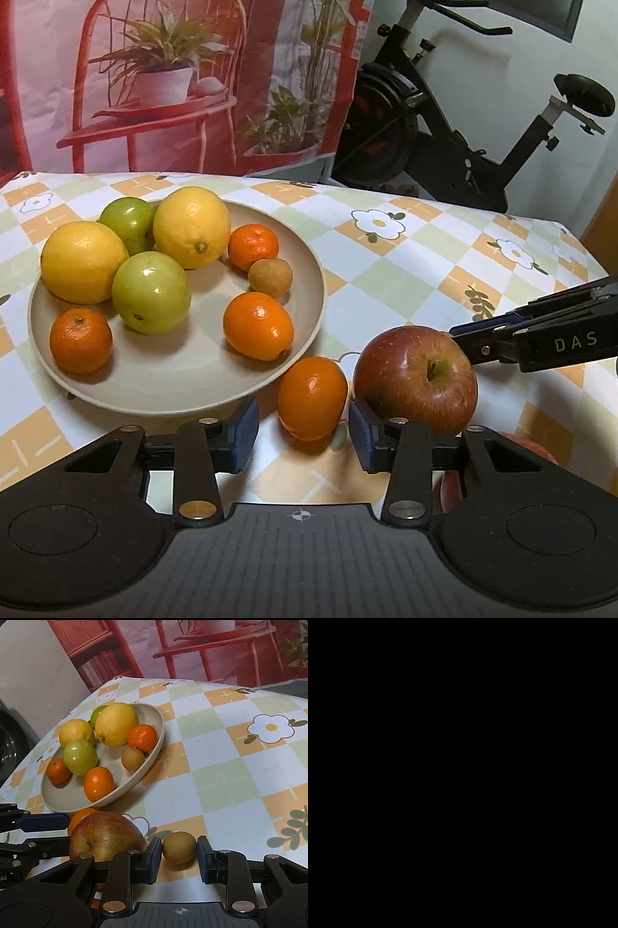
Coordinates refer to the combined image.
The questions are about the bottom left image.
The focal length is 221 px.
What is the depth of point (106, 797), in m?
0.212
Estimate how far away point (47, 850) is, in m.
0.154
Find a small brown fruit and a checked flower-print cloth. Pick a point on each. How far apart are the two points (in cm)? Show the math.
Small brown fruit: at (179, 847), depth ≈ 14.5 cm
Checked flower-print cloth: at (277, 776), depth ≈ 19.7 cm
Offset in the image plane ≈ 10.8 cm
Depth offset = 19.7 - 14.5 = 5.2 cm
Distance = sqrt(offset in the image plane^2 + depth offset^2) = sqrt(10.8^2 + 5.2^2) = 12.0 cm
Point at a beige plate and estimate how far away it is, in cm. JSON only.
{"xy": [154, 715], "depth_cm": 28.7}
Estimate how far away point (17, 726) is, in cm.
97.0
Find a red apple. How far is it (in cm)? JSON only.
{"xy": [105, 837], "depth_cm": 14.7}
